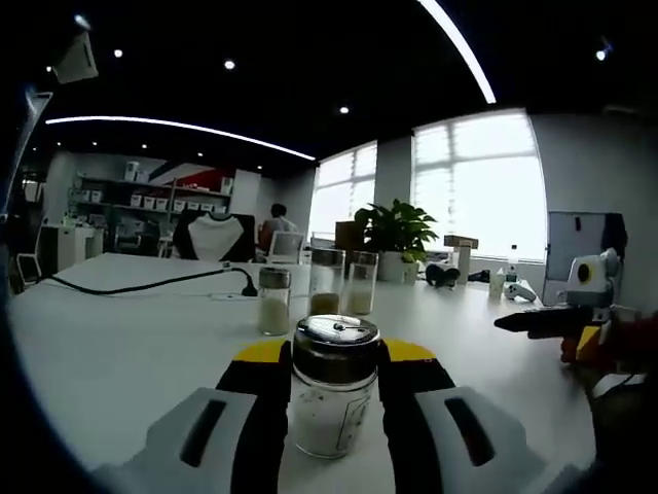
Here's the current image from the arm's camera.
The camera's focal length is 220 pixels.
How far from the camera would you say point 499,331 is in centimeters? -> 29.8 centimetres
Along the viewing direction, how far away is point 382,145 in centimeters? -> 304.0 centimetres
the depth at point 185,269 in centimeters? -> 60.3 centimetres
Based on this photo, what's the distance between point 488,117 and point 176,388 in centimeters? -> 307.0 centimetres
Is point 156,270 farther from the camera than point 387,169, or is it the other way around? -> point 387,169
Looking at this photo, what's the depth of point 488,117 in centimeters? -> 177.2 centimetres
Tell me the distance from the camera to point 176,388. (Unit: centimeters) -> 11.0 centimetres
